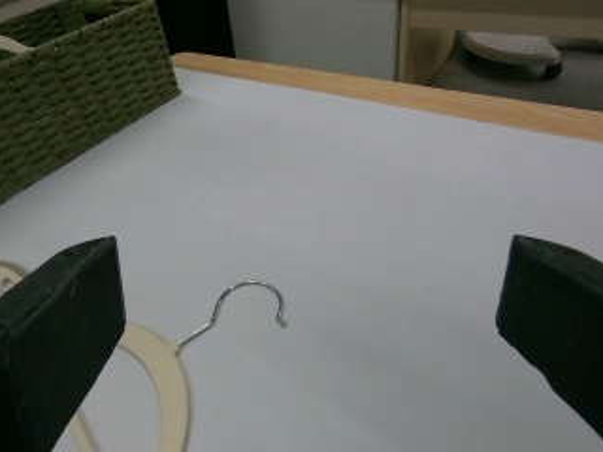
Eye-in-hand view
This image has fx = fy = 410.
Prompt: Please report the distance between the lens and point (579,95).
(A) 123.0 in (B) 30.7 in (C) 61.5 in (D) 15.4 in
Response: C

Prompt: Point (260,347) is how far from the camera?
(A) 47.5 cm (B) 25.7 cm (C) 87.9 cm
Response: B

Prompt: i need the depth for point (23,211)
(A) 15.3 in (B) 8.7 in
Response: A

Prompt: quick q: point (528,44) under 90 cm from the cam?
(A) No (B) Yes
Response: A

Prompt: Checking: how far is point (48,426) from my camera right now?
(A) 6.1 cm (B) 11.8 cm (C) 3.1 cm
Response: A

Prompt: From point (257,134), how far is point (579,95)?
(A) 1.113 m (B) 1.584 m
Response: B

